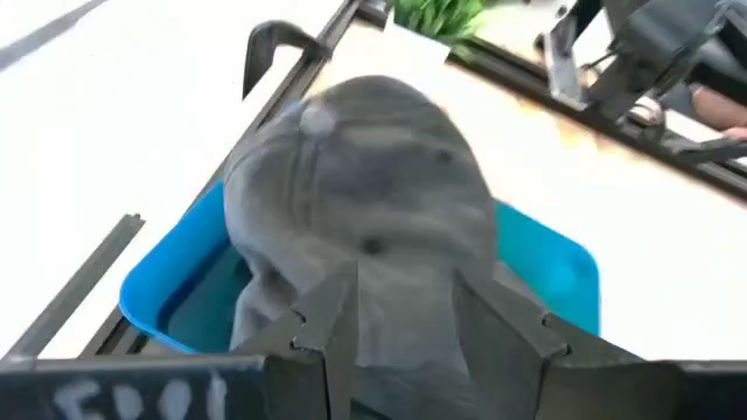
(1) Sideways adjustment for the blue bin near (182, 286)?
Options: right by 0.13 meters | left by 0.13 meters
Solution: left by 0.13 meters
(2) How far does the TCP still need to travel forward to reach the level of the blue bin?
Options: 0.14 meters | 0.10 meters
Solution: 0.10 meters
(3) Per the end effector's camera, does it need to go up or down to point at the blue bin?
Options: down | up
Solution: down
